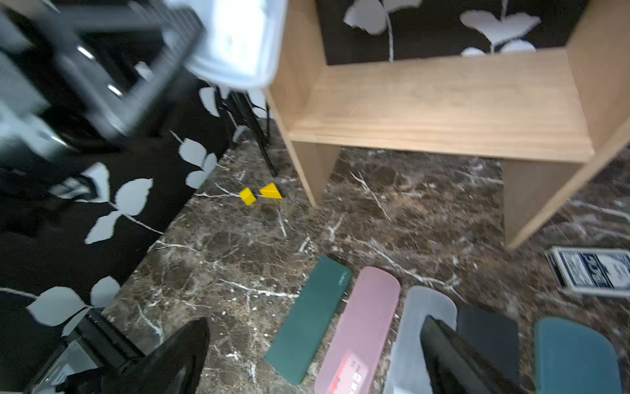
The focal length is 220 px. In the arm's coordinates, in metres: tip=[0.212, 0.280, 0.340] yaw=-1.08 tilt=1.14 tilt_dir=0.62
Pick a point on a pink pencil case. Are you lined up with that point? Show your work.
Pink pencil case: at (353, 356)
Spot straight below the gripper: (369, 369)
Offset right in the picture ≈ -0.024 m
Offset up in the picture ≈ 0.017 m
Picture right, in the arm's axes = (cos(yaw), sin(yaw)) = (cos(-1.08), sin(-1.08)) = (0.471, -0.882)
Picture up, in the arm's axes = (-sin(yaw), cos(yaw)) = (0.882, 0.471)
Move = offset right · picture right + offset up · picture up = -0.024 · (0.471, -0.882) + 0.017 · (0.882, 0.471) = (0.004, 0.029) m
New position = tip + move = (0.212, 0.280) + (0.004, 0.029) = (0.216, 0.309) m
Distance to move = √(0.004² + 0.029²) = 0.029 m
Lined up (within 0.02 m)? 0.029 ≥ 0.02, so no
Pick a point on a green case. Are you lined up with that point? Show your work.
Green case: at (289, 356)
Spot straight below the gripper: (369, 369)
Offset right in the picture ≈ -0.127 m
Offset up in the picture ≈ 0.018 m
Picture right, in the arm's axes = (cos(yaw), sin(yaw)) = (cos(-1.08), sin(-1.08)) = (0.471, -0.882)
Picture up, in the arm's axes = (-sin(yaw), cos(yaw)) = (0.882, 0.471)
Move = offset right · picture right + offset up · picture up = -0.127 · (0.471, -0.882) + 0.018 · (0.882, 0.471) = (-0.044, 0.120) m
New position = tip + move = (0.212, 0.280) + (-0.044, 0.120) = (0.168, 0.400) m
Distance to move = √((-0.044)² + 0.120²) = 0.128 m
Lined up (within 0.02 m)? 0.128 ≥ 0.02, so no
